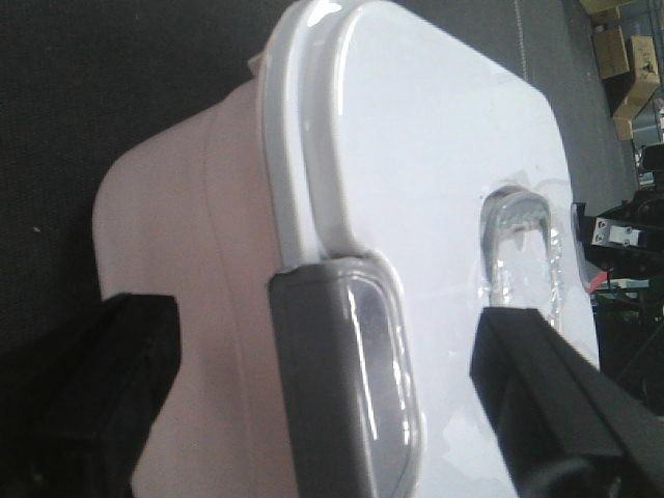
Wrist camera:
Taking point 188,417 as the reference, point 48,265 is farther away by 4.3 cm.
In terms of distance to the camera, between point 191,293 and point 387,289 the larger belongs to point 191,293.
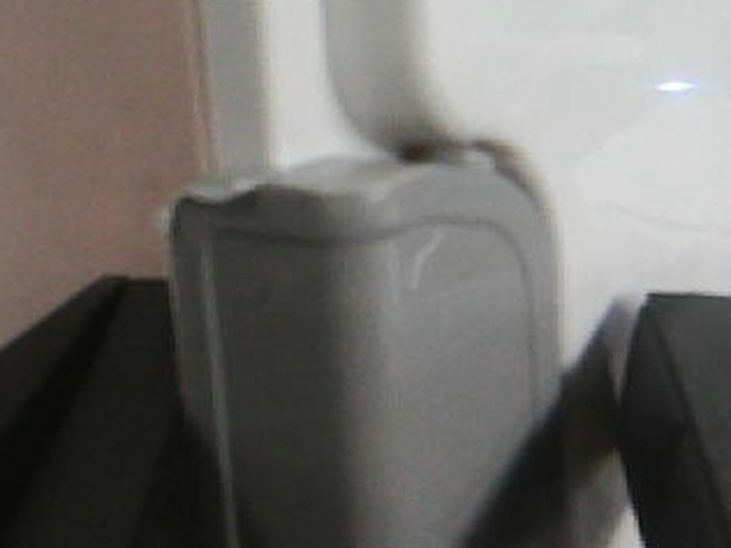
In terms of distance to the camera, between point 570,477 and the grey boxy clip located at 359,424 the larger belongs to point 570,477.
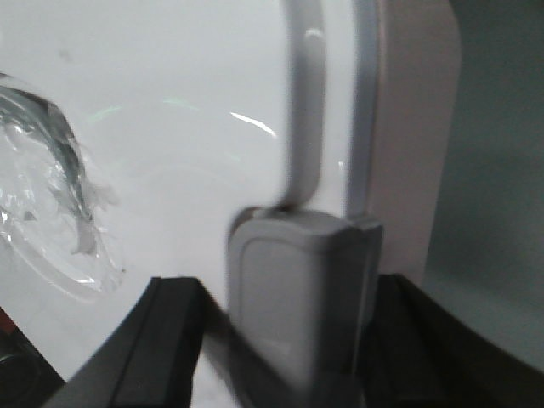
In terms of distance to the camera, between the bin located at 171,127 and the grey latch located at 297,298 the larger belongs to the bin.
